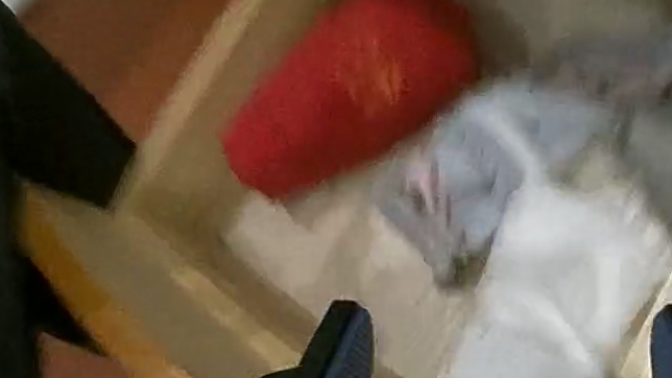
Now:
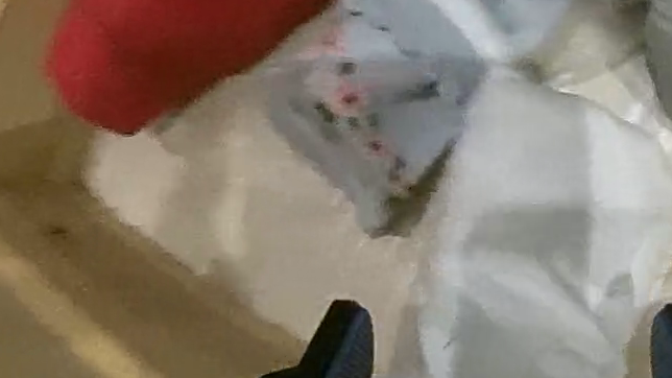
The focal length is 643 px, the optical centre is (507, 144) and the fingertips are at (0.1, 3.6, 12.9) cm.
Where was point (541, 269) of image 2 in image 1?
[555, 312]
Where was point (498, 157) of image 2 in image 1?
[530, 231]
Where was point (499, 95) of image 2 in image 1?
[534, 190]
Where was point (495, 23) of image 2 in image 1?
[535, 144]
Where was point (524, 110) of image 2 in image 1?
[550, 201]
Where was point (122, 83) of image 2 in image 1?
[279, 168]
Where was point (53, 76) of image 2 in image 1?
[227, 158]
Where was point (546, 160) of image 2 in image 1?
[563, 235]
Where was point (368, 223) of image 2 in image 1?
[440, 278]
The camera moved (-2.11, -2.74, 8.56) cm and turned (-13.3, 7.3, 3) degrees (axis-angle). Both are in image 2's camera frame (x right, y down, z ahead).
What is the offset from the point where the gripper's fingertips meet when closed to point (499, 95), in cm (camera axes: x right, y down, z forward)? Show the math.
In image 1: (534, 190)
Lens distortion: small
Corrected for the turn = (534, 190) rotated by (13.3, -7.3, -3) degrees = (450, 40)
Shift in y = 40 − 95 = -55 px
Pixels from centre = 40 − 144 = -104 px
Depth = (focal length × move down − pixels from centre × move ahead) / shift = (643 × (-2.74) − (-104) × 8.56) / (-55) = (-1761.82 − (-890.24)) / (-55) = -871.58 / (-55) = 15.8 cm
Right of the camera = (x − centre x) × depth / focal length = (499 − 507) × 15.8 / 643 = -0.2 cm
Down from the camera = (y − centre y) × depth / focal length = (95 − 144) × 15.8 / 643 = -1.2 cm
Offset = (right, down, depth) − fingertips = (-0.2, -1.2, 15.8) − (0.1, 3.6, 12.9) = (-0.3, -4.8, 2.9) cm
Between the fingers? no
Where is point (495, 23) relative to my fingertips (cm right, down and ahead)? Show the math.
In image 1: (535, 144)
Lens distortion: small
Corrected for the turn = (535, 144) rotated by (13.3, -7.3, -3) degrees = (448, -8)
Shift in x = 448 − 495 = -47 px
Pixels from centre = 448 − 507 = -59 px
Depth = (focal length × move right − pixels from centre × move ahead) / shift = (643 × (-2.11) − (-59) × 8.56) / (-47) = (-1356.73 − (-505.04)) / (-47) = -851.69 / (-47) = 18.1 cm
Right of the camera = (x − centre x) × depth / focal length = (495 − 507) × 18.1 / 643 = -0.3 cm
Down from the camera = (y − centre y) × depth / focal length = (23 − 144) × 18.1 / 643 = -3.4 cm
Offset = (right, down, depth) − fingertips = (-0.3, -3.4, 18.1) − (0.1, 3.6, 12.9) = (-0.4, -7.0, 5.2) cm
Between the fingers? no
